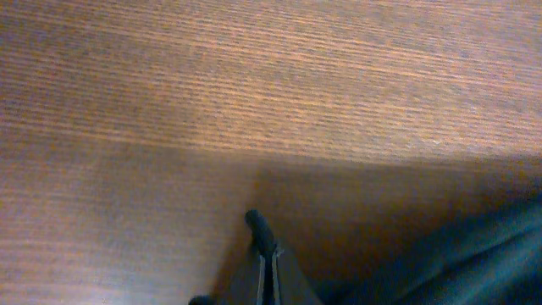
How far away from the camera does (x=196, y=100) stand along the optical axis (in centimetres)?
14.6

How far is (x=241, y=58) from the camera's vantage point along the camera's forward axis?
147 millimetres

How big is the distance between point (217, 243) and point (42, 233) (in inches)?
3.52

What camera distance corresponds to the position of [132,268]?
0.143 m

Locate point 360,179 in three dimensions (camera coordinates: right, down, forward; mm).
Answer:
(49, 14, 151)

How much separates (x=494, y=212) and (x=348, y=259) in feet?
0.289

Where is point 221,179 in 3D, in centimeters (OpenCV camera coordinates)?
(-2.6, 1.4, 14.6)

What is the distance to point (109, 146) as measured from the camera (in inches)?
5.60

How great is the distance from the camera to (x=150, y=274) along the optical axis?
0.144m

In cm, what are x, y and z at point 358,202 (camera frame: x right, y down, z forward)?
(4.8, 2.7, 15.1)

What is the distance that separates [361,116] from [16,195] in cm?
18.5

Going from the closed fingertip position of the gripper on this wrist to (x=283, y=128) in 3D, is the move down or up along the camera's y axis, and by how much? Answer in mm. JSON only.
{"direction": "up", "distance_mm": 47}

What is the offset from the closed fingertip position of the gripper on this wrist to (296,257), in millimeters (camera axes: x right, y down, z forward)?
(15, 23, 53)

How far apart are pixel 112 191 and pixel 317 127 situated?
113 mm

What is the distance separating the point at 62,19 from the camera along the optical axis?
141mm

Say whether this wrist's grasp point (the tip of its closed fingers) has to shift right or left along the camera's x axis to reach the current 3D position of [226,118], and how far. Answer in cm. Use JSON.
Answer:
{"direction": "left", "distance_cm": 2.3}

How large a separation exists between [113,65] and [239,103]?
6.8cm

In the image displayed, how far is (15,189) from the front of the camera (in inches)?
5.48

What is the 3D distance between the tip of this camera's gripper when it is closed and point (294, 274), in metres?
0.030

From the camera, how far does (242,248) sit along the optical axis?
147 mm

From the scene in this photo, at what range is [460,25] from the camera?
6.11 inches

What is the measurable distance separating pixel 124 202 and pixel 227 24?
4.28 inches
